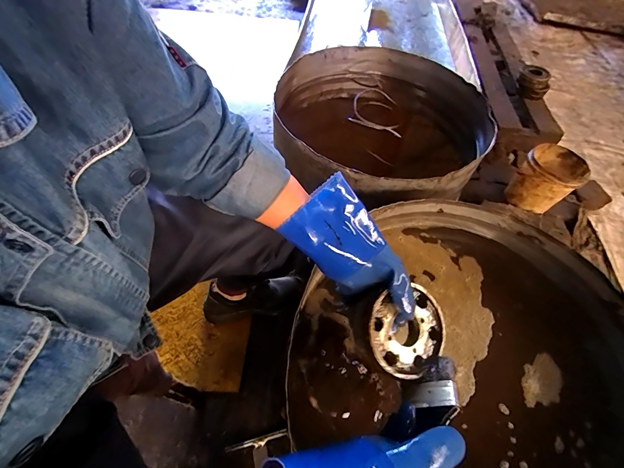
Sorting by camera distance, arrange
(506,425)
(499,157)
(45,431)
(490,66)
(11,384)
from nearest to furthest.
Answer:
(11,384), (45,431), (506,425), (499,157), (490,66)

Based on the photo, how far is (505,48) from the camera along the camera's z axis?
1.281 metres

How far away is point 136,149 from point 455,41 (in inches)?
53.77

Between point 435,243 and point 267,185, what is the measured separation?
0.371 metres

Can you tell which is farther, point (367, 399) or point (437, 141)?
point (437, 141)

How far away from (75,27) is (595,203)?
1242 mm

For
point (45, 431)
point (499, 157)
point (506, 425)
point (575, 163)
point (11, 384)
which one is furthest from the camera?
point (499, 157)

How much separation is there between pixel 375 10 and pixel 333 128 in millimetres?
1055

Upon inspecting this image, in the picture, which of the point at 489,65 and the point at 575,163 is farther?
the point at 489,65

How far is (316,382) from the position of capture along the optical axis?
0.453 m

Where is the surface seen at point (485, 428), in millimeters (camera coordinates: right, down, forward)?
(248, 279, 434)

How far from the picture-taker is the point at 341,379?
1.510 feet

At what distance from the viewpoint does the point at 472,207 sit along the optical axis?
1.832 feet

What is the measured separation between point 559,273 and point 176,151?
628mm

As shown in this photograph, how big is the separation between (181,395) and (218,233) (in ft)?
1.186

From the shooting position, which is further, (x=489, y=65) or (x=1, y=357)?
(x=489, y=65)

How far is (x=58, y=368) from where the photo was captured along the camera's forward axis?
0.605 feet

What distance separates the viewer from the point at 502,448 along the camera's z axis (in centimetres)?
41.9

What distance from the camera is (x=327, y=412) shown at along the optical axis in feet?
1.412

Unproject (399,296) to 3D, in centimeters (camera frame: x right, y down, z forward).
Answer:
(10.9, 7.8, 37.9)

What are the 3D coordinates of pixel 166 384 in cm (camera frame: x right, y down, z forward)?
(-25.3, 26.3, 53.6)

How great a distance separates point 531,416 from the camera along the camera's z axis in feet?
1.442

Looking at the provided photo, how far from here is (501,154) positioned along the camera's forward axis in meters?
1.017
